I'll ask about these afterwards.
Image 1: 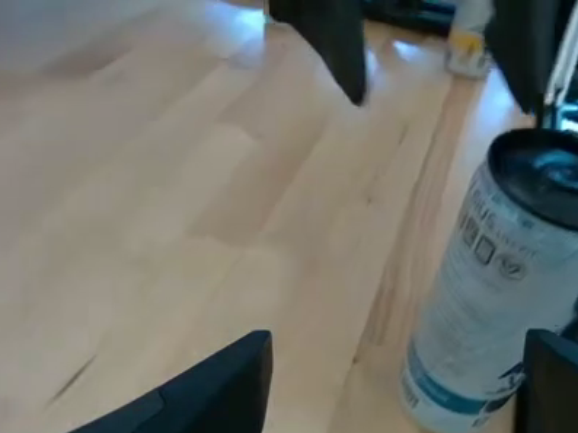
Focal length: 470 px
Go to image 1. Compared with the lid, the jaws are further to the left in the image.
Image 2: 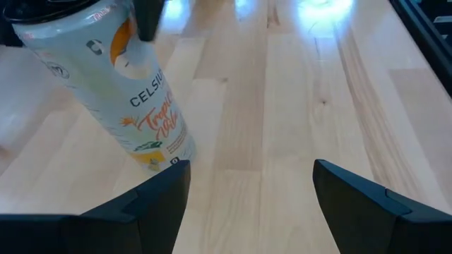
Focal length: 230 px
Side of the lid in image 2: left.
